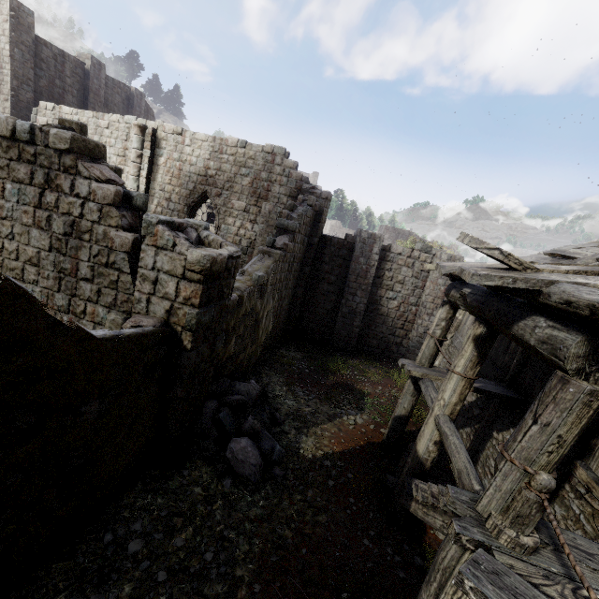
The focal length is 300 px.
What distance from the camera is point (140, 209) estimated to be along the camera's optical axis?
20.4ft

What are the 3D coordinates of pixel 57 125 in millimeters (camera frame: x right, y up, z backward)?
(-4809, 3451, -5953)

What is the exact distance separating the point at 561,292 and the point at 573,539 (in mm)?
2724

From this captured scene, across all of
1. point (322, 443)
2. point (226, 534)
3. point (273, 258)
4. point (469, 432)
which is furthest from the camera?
point (273, 258)

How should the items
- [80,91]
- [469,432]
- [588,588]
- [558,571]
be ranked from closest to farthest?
1. [588,588]
2. [558,571]
3. [469,432]
4. [80,91]

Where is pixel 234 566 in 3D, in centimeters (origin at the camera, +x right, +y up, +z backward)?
(-99, -408, -457)

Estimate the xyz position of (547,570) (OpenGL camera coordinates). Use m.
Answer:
(2.36, -2.59, -2.86)

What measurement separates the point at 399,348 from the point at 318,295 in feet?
18.0

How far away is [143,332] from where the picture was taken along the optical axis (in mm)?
4742

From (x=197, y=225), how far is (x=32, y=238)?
3519 mm

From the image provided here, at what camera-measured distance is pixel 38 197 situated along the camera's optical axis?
20.3ft

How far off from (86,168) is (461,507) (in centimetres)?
818

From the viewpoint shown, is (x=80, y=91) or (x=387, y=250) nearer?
(x=387, y=250)

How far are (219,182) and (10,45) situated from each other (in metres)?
15.0

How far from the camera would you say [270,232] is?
15055mm

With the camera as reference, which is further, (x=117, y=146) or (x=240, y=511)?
(x=117, y=146)

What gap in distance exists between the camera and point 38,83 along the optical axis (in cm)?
1903

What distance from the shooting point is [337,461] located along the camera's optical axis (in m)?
7.22

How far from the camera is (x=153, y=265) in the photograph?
5426 millimetres

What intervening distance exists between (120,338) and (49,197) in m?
4.15

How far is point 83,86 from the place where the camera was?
71.1 ft

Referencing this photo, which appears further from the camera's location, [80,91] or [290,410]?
[80,91]

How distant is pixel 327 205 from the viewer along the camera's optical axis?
1451 cm
